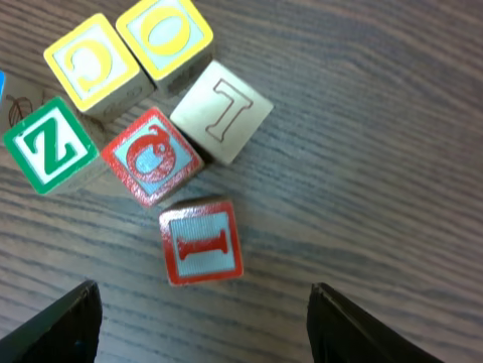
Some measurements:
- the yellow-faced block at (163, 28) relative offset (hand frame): 1.6 cm left, 7.2 cm up, 6.8 cm forward
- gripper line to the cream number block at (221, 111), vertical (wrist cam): 4.3 cm up
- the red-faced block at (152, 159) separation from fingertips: 5.8 cm
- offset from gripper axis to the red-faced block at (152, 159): 2.0 cm left, 2.5 cm up
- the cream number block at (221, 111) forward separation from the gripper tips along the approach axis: 5.4 cm
